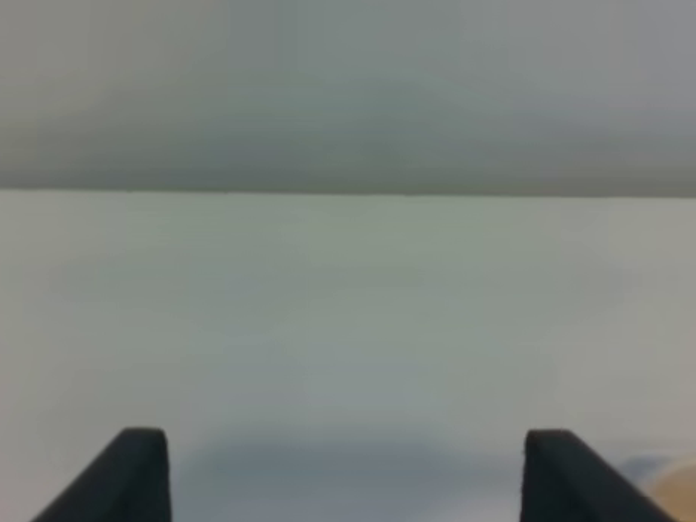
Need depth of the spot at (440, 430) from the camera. About 40.6 cm.
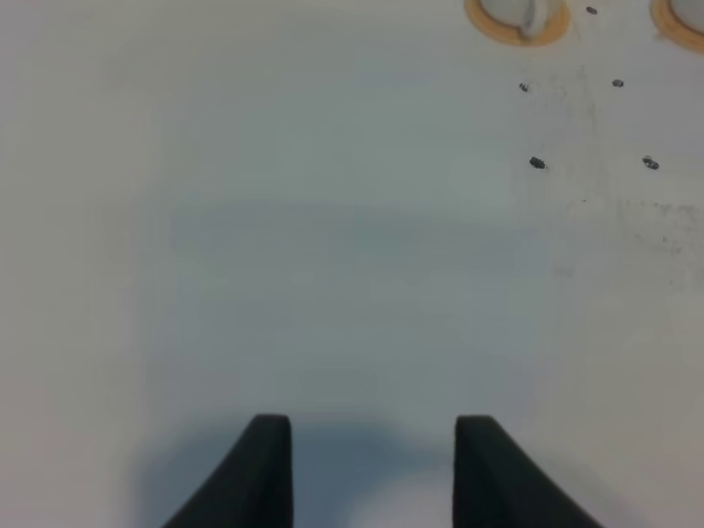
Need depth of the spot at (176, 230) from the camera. About 38.2 cm.
